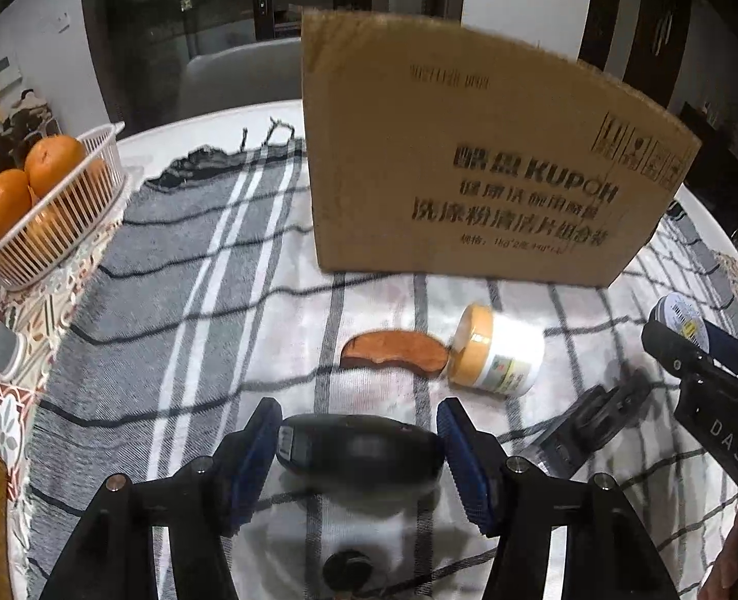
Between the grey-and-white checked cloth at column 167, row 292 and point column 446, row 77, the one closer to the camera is point column 446, row 77.
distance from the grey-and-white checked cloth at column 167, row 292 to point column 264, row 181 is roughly 13.8 centimetres
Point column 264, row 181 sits 26.7 centimetres from the camera.
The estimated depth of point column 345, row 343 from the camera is 15.8 centimetres.
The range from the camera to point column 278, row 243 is 21.3 centimetres.
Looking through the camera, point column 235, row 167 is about 28.7 centimetres away.
